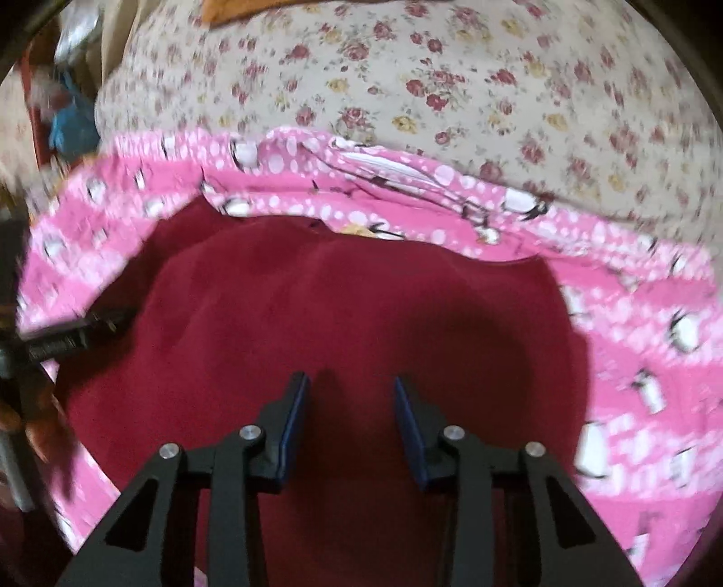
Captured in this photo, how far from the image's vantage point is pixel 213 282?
0.173 m

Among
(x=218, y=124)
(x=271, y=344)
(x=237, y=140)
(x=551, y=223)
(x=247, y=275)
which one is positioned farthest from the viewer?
(x=218, y=124)

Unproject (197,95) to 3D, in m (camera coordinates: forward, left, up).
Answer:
(0.315, 0.260, 0.366)

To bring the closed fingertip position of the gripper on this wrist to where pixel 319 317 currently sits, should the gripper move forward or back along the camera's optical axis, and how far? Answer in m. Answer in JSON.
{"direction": "forward", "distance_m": 0.027}

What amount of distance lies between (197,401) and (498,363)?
0.163 meters

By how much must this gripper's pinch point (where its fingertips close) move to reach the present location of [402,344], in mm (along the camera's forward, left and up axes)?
(10, -26, 18)

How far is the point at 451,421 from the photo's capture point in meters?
0.113

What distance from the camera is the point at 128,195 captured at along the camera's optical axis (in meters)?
0.360

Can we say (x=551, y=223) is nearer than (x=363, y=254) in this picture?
No

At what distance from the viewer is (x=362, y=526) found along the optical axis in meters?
0.091

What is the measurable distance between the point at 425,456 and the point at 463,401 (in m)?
0.057

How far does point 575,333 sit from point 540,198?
0.159m

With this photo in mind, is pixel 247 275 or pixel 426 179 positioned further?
pixel 426 179

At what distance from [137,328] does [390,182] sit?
0.847 feet

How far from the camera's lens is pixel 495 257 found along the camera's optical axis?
234 mm

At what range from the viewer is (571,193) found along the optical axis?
201mm

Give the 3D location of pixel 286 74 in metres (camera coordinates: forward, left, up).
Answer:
(0.258, 0.081, 0.306)

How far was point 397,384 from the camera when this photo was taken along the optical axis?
0.111 metres

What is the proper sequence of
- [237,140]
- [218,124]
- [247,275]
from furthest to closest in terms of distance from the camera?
[218,124], [237,140], [247,275]

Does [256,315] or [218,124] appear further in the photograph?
[218,124]

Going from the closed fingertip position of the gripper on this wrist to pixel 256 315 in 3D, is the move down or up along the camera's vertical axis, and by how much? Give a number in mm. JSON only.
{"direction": "up", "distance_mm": 32}

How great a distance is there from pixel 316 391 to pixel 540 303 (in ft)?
0.463

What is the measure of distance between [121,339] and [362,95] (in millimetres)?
339

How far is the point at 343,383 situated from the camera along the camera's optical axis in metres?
0.132

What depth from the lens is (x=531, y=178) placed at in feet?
0.699

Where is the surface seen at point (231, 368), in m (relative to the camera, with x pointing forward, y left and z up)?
(0.142, 0.065, -0.033)

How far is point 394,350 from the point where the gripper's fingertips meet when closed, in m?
0.028
